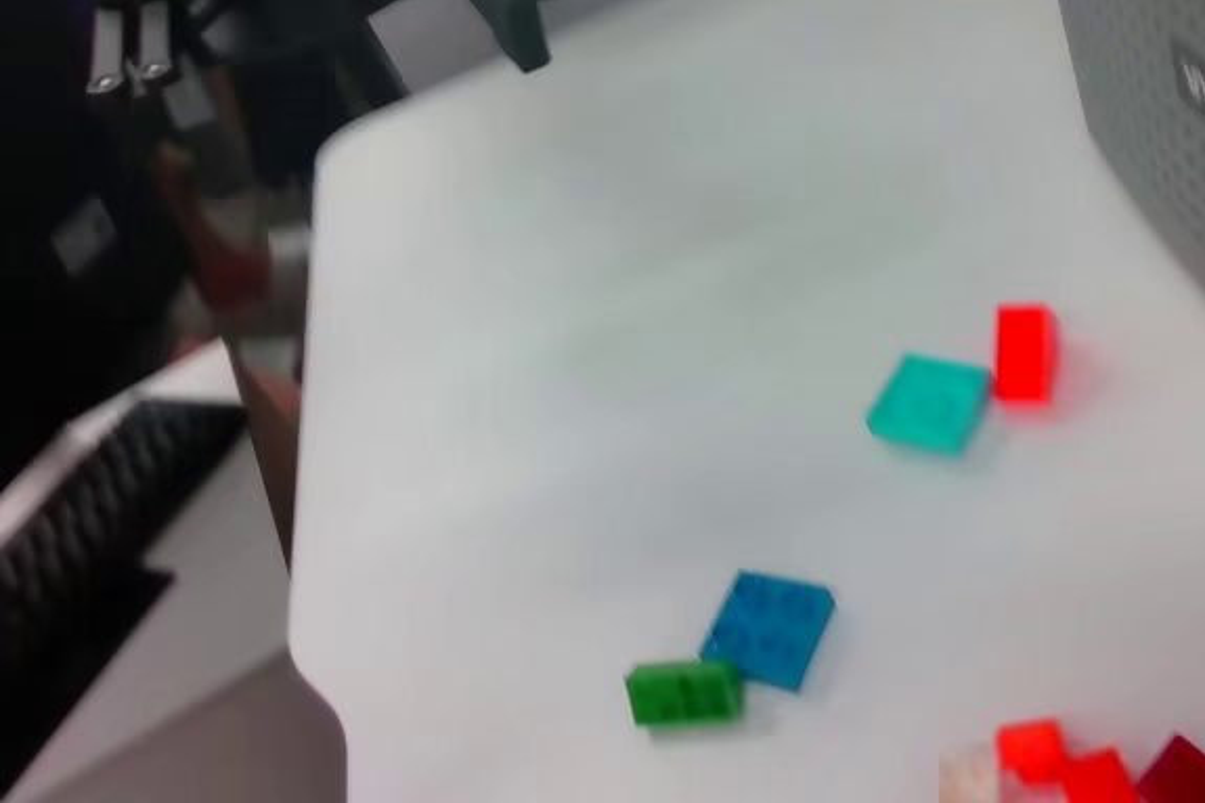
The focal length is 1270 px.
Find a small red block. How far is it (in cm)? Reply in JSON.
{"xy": [1032, 751], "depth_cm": 31.7}
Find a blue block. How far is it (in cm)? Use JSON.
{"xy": [770, 623], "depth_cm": 37.5}
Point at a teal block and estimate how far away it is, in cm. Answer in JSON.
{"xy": [933, 399], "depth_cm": 41.3}
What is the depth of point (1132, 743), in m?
0.319
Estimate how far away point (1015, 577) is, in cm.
36.6
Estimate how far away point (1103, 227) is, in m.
0.457
